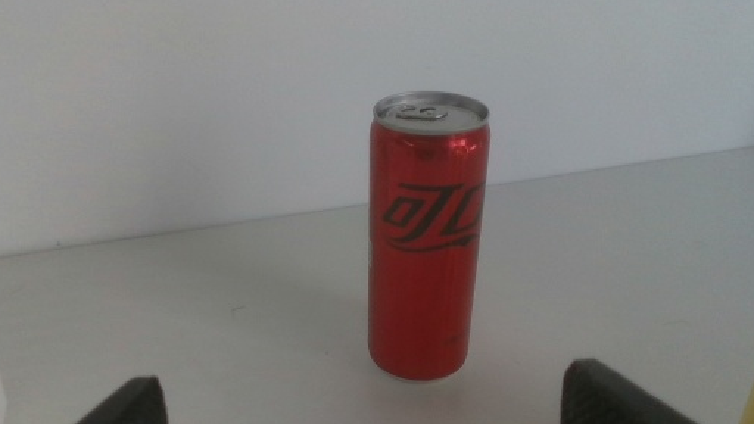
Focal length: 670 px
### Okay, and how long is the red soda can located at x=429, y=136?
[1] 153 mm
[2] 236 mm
[1] 153 mm

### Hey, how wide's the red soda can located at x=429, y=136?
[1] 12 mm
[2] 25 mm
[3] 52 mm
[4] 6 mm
[3] 52 mm

